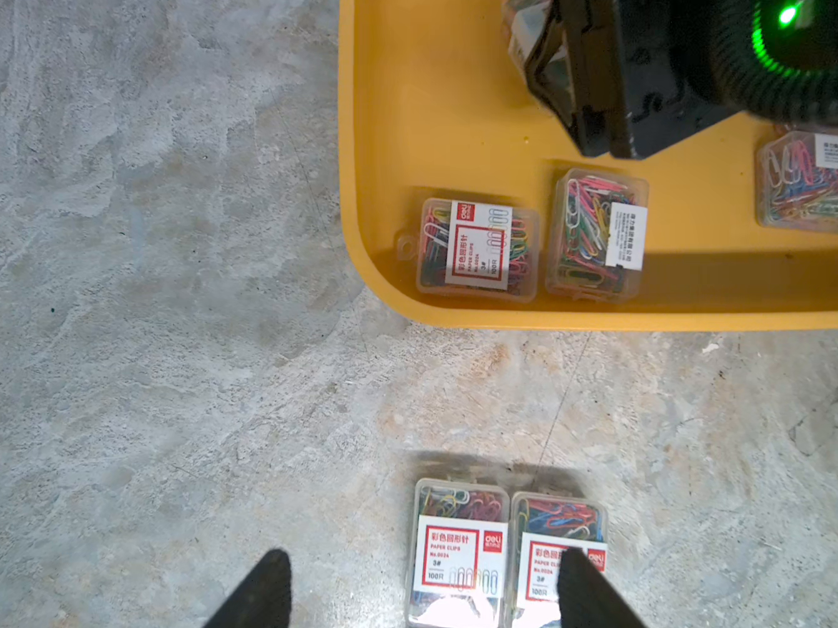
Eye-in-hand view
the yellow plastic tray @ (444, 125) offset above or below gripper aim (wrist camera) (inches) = up by 2.9
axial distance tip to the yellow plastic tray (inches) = 9.4
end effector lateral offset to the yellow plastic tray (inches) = right by 0.6
